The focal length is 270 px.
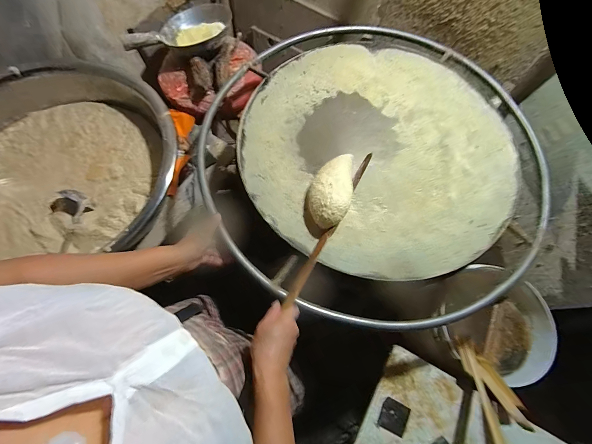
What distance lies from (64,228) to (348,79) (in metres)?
0.805

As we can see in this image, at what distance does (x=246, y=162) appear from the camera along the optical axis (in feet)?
1.973

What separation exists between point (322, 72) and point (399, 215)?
1.405 feet

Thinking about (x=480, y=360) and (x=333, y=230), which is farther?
(x=480, y=360)

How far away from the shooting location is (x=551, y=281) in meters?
0.784

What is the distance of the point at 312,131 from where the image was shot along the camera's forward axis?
63.4cm

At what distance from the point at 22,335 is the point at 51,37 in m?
0.915

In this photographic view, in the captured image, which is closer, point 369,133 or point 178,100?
point 369,133

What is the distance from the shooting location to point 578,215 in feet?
2.363

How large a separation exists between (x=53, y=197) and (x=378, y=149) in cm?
80.3

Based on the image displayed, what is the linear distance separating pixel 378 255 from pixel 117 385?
450 mm

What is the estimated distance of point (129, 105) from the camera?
0.786 meters

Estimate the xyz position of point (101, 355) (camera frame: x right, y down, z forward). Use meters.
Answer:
(-0.148, 0.102, 0.207)

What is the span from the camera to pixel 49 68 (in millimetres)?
716

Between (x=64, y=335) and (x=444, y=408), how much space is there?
723 millimetres

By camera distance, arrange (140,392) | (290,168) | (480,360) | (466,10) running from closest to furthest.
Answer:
(140,392)
(290,168)
(480,360)
(466,10)

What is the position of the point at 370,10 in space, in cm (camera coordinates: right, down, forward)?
(24.8, -69.9, 90.2)

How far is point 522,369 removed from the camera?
26.67 inches

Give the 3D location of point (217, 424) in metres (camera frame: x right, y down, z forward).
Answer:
(-0.062, 0.161, 0.216)

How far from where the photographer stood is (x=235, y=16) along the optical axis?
117.9cm

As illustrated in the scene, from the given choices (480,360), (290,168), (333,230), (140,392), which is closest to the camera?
(140,392)

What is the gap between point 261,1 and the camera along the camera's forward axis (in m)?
1.089

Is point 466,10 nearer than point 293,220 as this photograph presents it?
No
